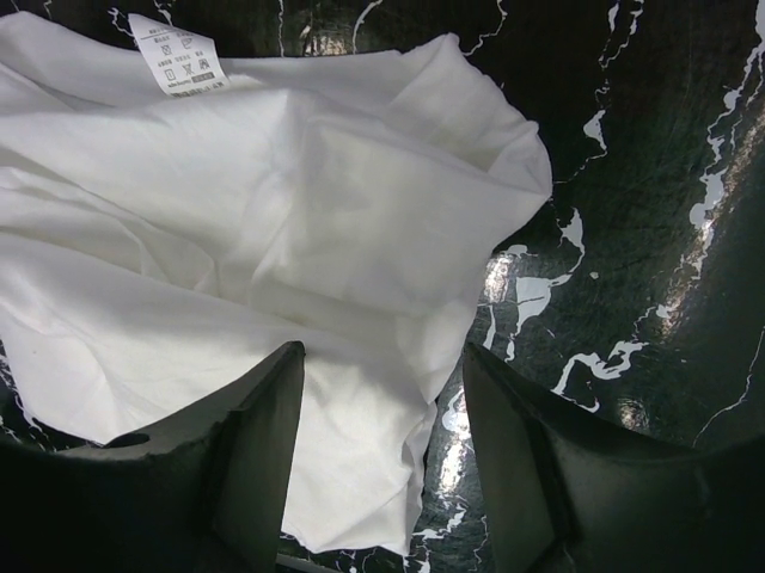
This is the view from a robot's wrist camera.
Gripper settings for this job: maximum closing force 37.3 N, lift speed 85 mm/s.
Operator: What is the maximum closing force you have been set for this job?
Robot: 37.3 N
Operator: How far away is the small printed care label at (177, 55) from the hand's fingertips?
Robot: about 11.3 cm
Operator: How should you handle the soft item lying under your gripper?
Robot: Pinch it gently by an edge or corner and lift slowly so it doesn't bunch up further.
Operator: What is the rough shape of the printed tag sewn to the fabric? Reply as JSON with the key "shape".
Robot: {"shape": "rectangular"}
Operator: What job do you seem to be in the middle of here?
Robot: I seem to be about to grasp a crumpled cloth, perhaps to flatten or fold it.
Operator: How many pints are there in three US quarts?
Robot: There are six US pints in three US quarts.
